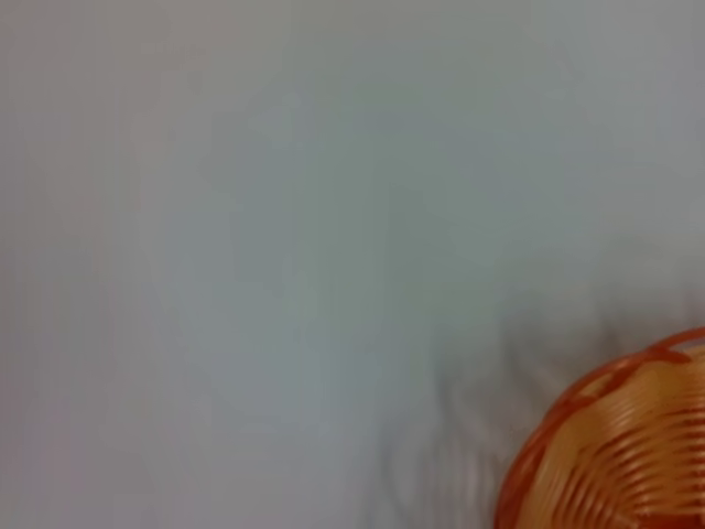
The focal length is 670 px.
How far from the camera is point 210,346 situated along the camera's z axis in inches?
10.53

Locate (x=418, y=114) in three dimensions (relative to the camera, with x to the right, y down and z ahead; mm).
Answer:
(26, -63, 268)

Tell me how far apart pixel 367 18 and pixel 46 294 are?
0.565ft

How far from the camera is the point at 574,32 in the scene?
0.263 m

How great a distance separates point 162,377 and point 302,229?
8.1 centimetres

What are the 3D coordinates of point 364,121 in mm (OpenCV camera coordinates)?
(5, -60, 268)

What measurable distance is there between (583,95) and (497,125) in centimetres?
3.4

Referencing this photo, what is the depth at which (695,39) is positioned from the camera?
0.845ft

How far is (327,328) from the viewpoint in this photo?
0.264 metres

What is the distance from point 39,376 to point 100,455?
4.2cm

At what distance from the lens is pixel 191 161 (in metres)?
0.274

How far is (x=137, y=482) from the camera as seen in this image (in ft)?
0.888

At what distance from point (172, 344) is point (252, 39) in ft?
0.417

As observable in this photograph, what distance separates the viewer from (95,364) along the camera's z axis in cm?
27.5

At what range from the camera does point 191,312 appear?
0.269 metres

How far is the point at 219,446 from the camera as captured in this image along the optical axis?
0.875ft

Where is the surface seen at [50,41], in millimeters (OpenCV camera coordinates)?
(-127, -97, 286)

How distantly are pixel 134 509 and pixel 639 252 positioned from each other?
220 mm
